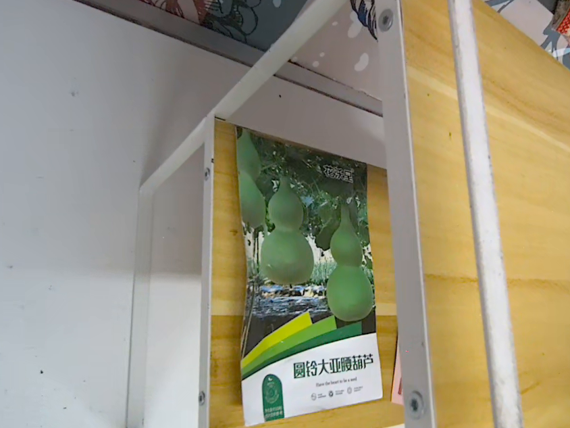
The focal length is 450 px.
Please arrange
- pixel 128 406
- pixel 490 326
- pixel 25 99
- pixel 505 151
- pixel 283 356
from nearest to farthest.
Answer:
1. pixel 490 326
2. pixel 505 151
3. pixel 283 356
4. pixel 128 406
5. pixel 25 99

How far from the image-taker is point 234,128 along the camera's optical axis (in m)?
0.295

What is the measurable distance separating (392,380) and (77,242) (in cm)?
27.7

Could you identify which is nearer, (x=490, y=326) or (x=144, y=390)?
(x=490, y=326)

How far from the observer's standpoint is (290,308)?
0.269m

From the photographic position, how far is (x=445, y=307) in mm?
134

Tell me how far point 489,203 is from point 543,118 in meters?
0.104

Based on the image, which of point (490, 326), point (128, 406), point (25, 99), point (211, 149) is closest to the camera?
point (490, 326)

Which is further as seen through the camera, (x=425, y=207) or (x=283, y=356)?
(x=283, y=356)

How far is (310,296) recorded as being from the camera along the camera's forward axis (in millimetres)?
274

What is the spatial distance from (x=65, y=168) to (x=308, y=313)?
26.1 cm

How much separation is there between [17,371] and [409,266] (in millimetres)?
341

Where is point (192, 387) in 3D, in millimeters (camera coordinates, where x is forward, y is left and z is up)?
(432, 77, -145)

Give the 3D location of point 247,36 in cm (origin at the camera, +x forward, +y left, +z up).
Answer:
(58.3, 3.6, 19.5)

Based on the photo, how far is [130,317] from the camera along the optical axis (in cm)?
42.5

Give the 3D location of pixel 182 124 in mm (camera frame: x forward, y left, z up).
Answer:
(495, 92, 80)

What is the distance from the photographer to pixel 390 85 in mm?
157

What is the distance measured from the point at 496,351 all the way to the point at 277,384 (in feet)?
0.519

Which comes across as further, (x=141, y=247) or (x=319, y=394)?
(x=141, y=247)

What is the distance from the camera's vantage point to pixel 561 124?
217 mm

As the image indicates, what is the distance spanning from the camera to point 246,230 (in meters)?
0.274

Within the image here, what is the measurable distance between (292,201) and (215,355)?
92 mm

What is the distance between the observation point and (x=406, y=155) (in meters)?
0.147
